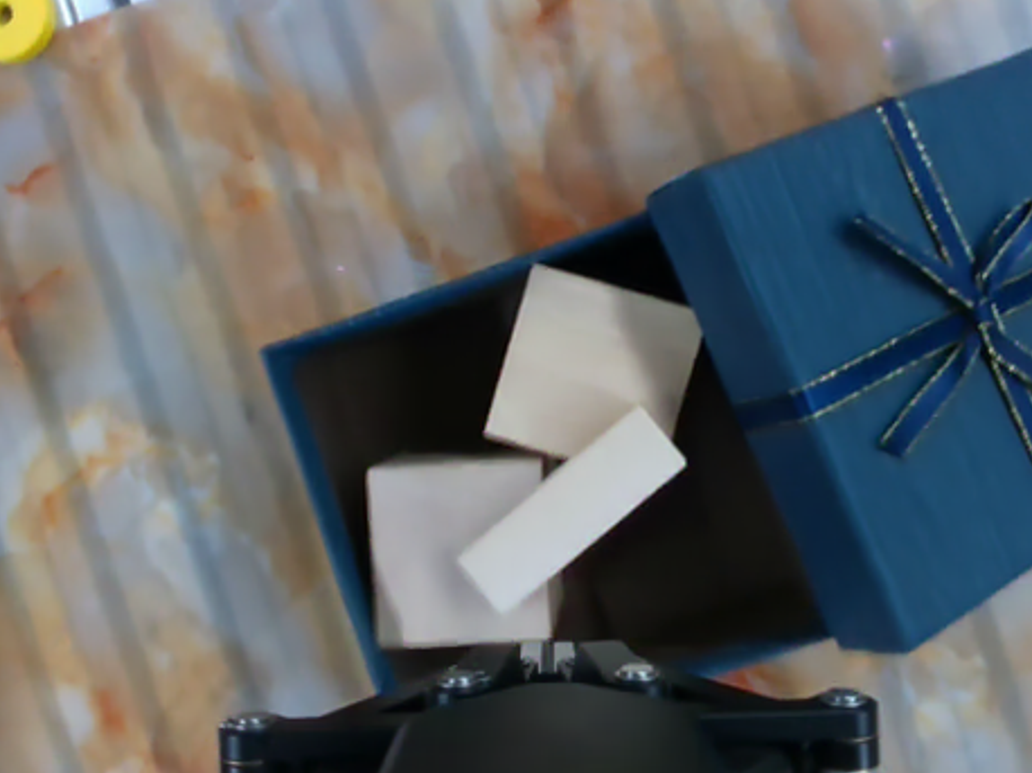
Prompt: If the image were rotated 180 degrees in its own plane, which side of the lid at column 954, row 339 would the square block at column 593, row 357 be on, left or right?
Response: right

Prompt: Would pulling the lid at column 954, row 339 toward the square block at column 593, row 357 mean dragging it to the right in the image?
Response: no

